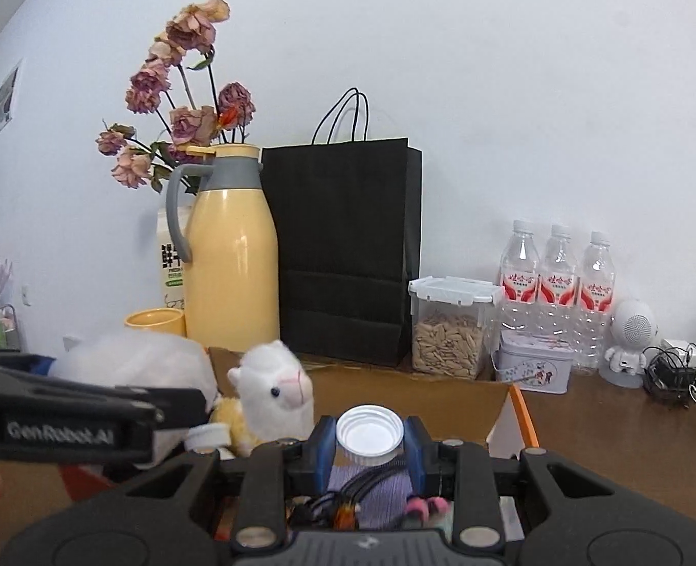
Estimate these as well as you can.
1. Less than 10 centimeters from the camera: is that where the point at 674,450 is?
no
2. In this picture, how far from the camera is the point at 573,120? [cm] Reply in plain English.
The camera sees the point at 573,120 at a depth of 50 centimeters.
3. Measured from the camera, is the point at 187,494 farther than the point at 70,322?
no
